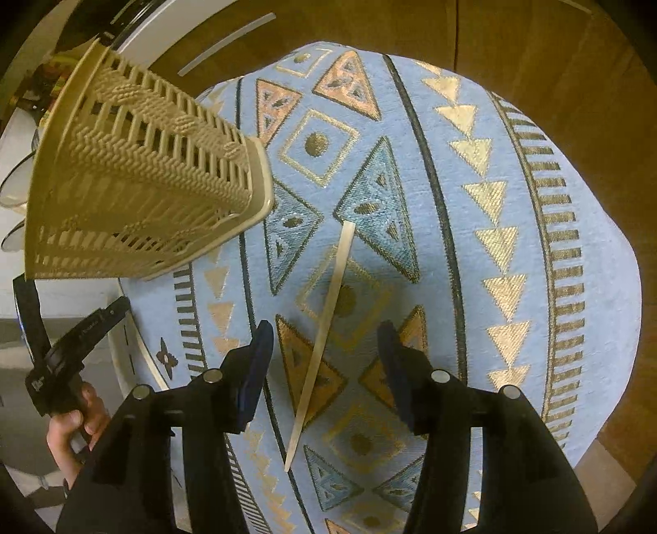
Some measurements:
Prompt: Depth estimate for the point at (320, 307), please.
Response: approx. 15.1 cm

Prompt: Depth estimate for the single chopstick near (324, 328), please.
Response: approx. 15.0 cm

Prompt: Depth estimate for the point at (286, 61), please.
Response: approx. 16.7 cm

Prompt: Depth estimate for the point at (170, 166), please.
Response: approx. 8.8 cm

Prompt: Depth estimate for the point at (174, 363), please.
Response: approx. 20.5 cm

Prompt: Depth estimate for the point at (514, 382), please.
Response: approx. 10.8 cm

